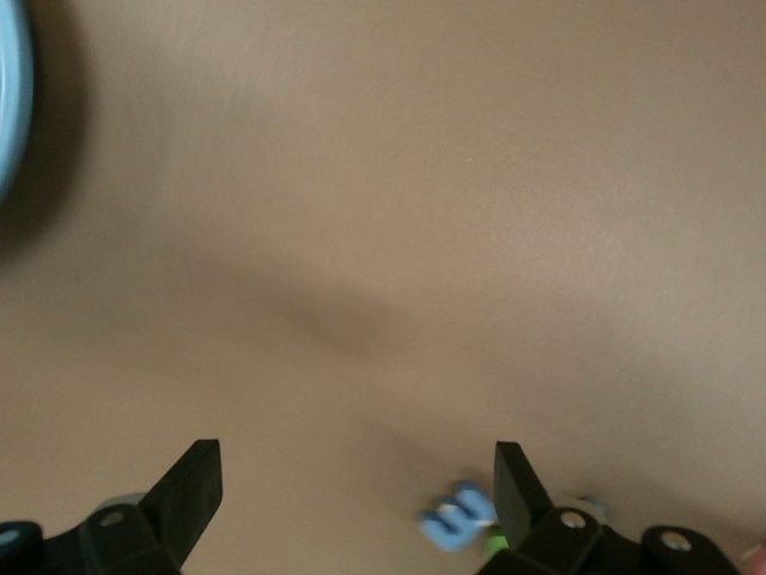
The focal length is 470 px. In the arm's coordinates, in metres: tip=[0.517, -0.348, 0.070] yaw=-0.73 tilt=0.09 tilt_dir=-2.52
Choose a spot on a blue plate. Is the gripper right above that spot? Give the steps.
Blue plate: at (19, 108)
Going straight down, the gripper lands at: (370, 385)
Error right in the picture ~ -0.138 m
Error up in the picture ~ 0.135 m
Picture right, in the arm's axes = (cos(yaw), sin(yaw)) = (cos(-0.73), sin(-0.73)) = (0.745, -0.667)
Picture up, in the arm's axes = (-sin(yaw), cos(yaw)) = (0.667, 0.745)
Move = error right * picture right + error up * picture up = -0.138 * (0.745, -0.667) + 0.135 * (0.667, 0.745) = (-0.013, 0.193) m
Goal = tip + move = (0.517, -0.348) + (-0.013, 0.193) = (0.504, -0.155) m
Distance to move = sqrt((-0.013)**2 + 0.193**2) = 0.193 m
Lined up (within 0.02 m)? 0.193 >= 0.02, so no
